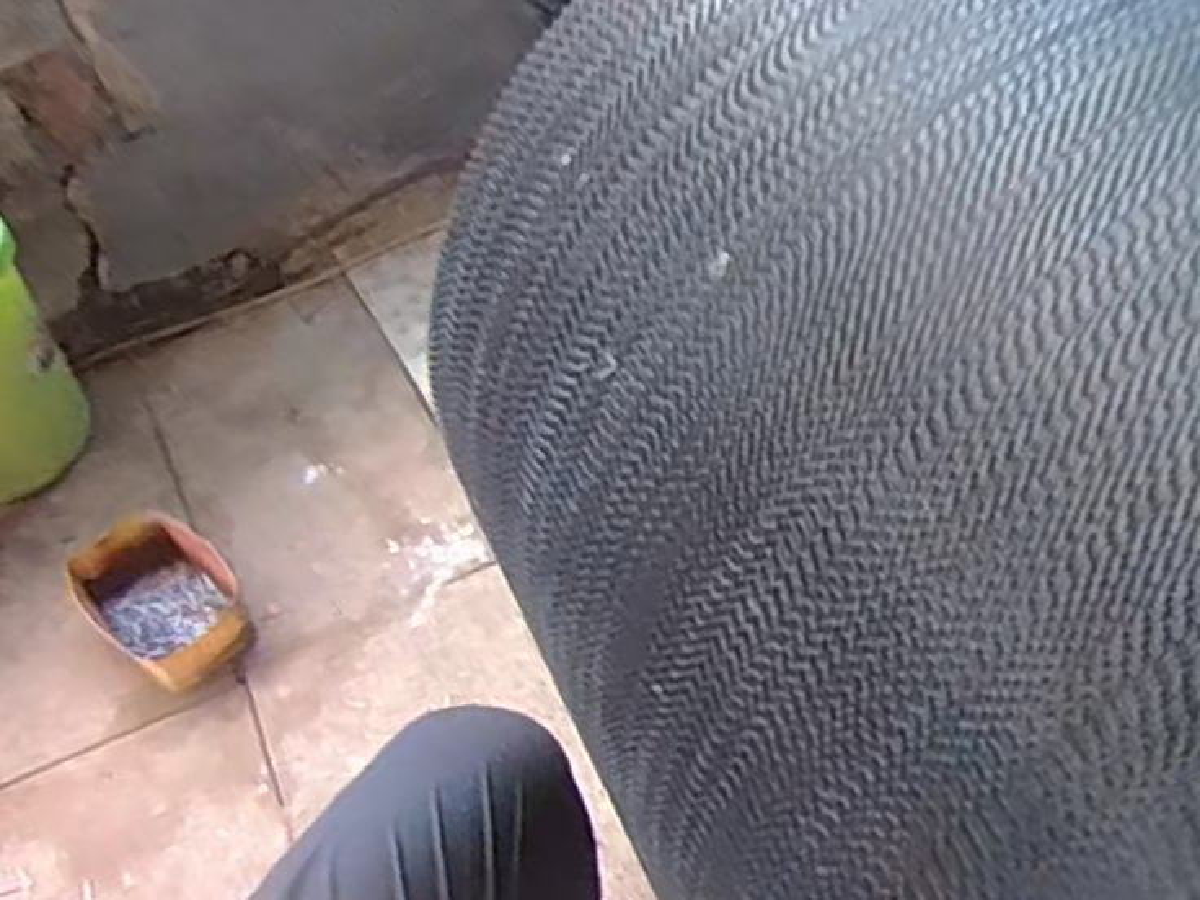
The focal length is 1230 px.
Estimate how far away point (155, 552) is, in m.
1.21
